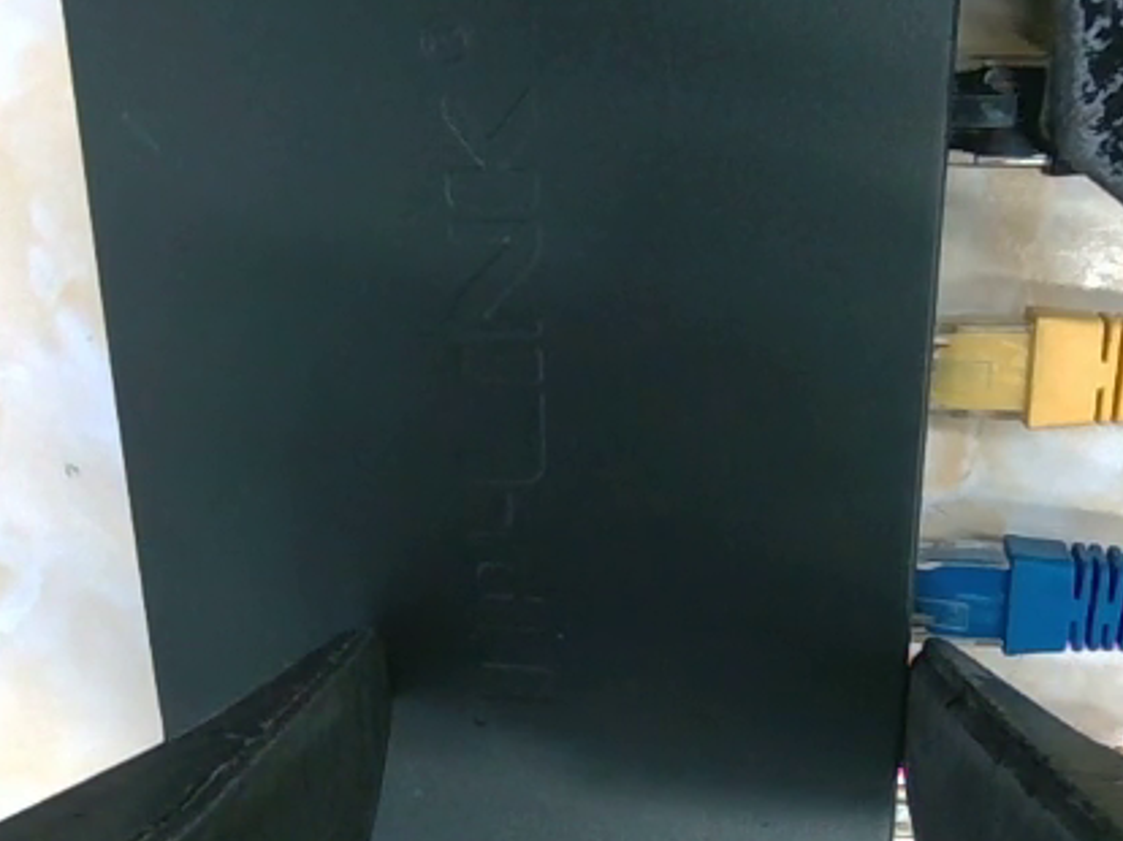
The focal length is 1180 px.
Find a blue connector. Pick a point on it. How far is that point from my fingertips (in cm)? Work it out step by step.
Where the fingertips would meet: pixel (635, 671), depth ≈ 14.9 cm
Blue connector: pixel (1034, 598), depth ≈ 14.3 cm
Ahead = object depth - fingertip depth = 14.3 - 14.9 = -0.6 cm
Right of the fingertips ≈ 4.9 cm
Down from the fingertips ≈ -1.0 cm
Distance = √(ahead² + right² + down²) = √((-0.6)² + 4.9² + (-1.0)²) = 5.0 cm
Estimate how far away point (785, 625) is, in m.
0.14
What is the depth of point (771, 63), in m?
0.12
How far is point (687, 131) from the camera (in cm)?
12.5
